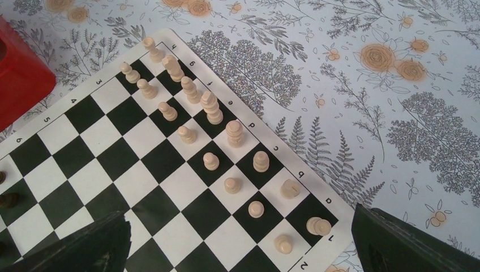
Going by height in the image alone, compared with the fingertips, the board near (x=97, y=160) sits higher.
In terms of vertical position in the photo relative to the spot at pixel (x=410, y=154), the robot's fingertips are further down.
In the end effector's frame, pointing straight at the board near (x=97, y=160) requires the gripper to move down.
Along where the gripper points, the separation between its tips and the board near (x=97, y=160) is 158 millimetres.
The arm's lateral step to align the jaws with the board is 167 millimetres left.
